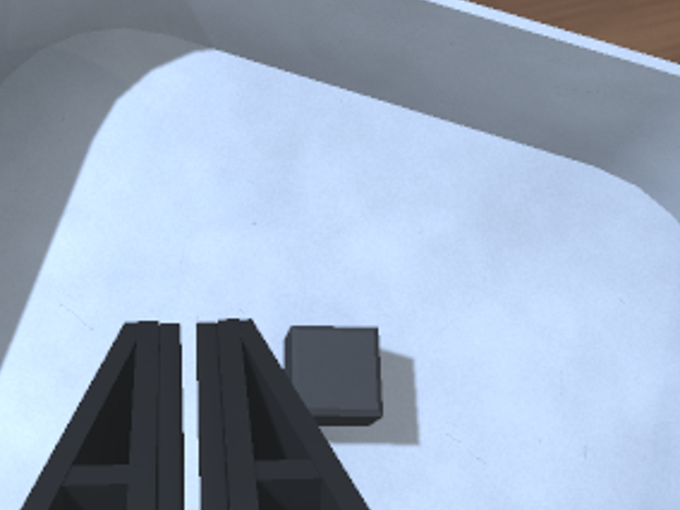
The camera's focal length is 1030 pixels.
The segment joining the cube at column 336, row 372 and the bin at column 278, row 178 has a length of 60 mm.
Seen from the camera, the cube at column 336, row 372 lies at a depth of 244 mm.
The range from the camera to the bin at column 278, row 178 is 278 mm.
